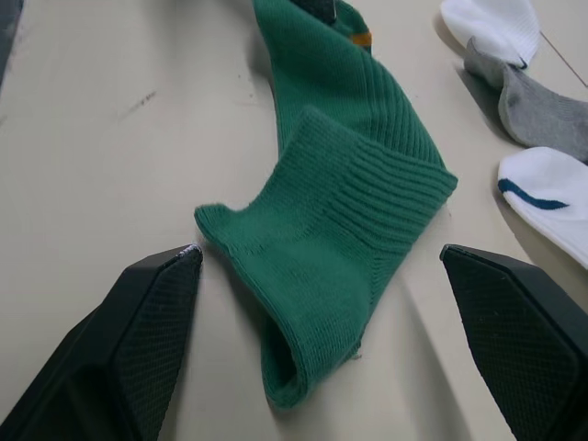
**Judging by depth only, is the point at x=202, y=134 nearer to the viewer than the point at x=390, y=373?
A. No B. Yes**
A. No

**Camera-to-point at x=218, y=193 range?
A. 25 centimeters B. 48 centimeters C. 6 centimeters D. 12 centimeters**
D. 12 centimeters

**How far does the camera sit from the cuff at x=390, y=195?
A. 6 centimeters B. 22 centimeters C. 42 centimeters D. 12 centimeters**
D. 12 centimeters

